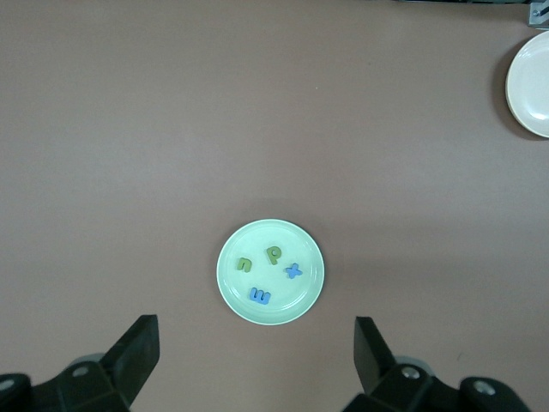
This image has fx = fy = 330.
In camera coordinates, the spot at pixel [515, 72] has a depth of 61.5 centimetres.
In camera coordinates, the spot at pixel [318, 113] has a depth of 62.8 centimetres.
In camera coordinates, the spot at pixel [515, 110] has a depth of 61.8 centimetres.
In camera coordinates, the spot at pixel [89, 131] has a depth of 61.9 centimetres.
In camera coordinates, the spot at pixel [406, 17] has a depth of 62.3 centimetres.
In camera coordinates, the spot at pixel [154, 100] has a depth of 61.9 centimetres.
